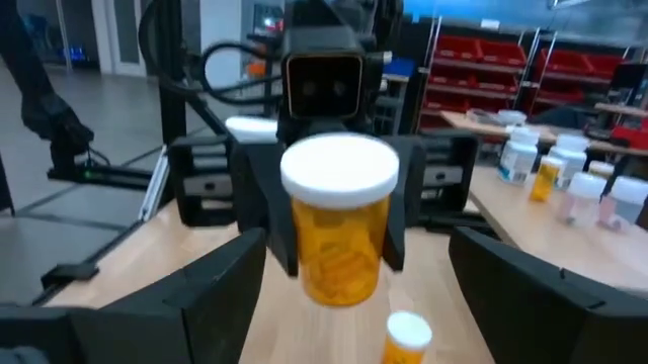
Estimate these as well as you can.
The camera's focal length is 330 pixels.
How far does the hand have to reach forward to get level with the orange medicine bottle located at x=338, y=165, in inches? Around 1.0 inches forward.
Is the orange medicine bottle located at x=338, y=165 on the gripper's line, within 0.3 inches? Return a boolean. False
